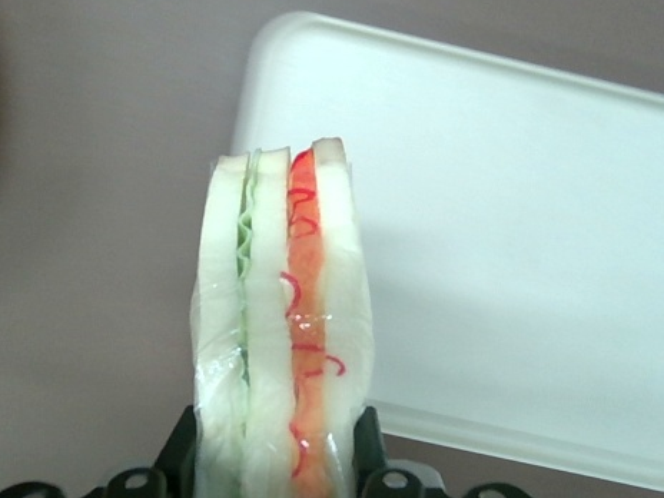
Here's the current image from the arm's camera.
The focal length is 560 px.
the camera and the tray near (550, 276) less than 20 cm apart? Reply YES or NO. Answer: NO
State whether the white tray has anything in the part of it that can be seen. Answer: No, it looks empty
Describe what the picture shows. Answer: A dark gripper holds a plastic-wrapped sandwich with green and orange-red fillings above a grey surface, beside a white tray.
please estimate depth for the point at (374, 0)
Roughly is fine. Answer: roughly 36 cm
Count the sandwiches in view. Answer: One
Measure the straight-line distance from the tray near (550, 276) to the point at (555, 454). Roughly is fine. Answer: roughly 13 cm
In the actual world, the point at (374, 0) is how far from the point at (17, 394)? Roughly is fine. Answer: roughly 37 cm
